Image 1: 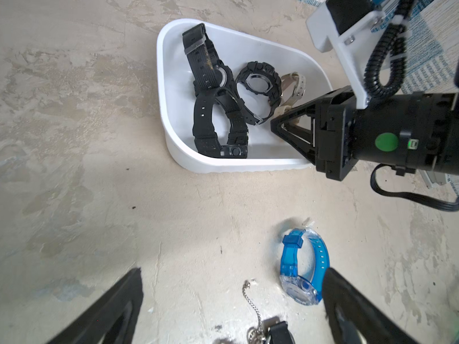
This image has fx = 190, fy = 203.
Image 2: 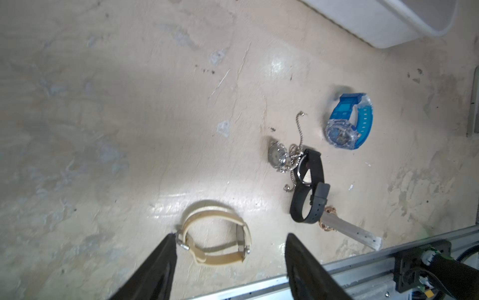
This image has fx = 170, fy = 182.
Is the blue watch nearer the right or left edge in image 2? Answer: right
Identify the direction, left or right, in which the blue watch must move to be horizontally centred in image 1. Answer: left
